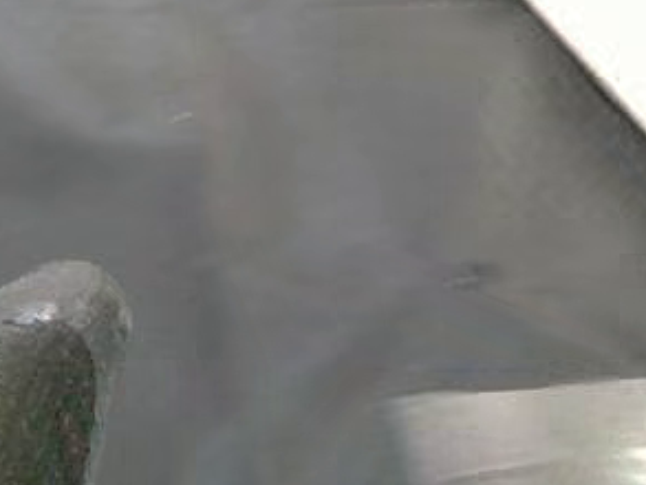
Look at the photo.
The camera sees point (47, 320) at a depth of 83 millimetres.
A string stretched from point (49, 395) to point (71, 419) would measure 7 millimetres.
The image puts point (62, 430) at a depth of 82 millimetres.
The distance from the camera to point (71, 419) is 85 millimetres.
Point (49, 395) lies at roughly 79 millimetres from the camera.
The estimated distance from point (62, 430) to point (47, 320) is 10 millimetres.
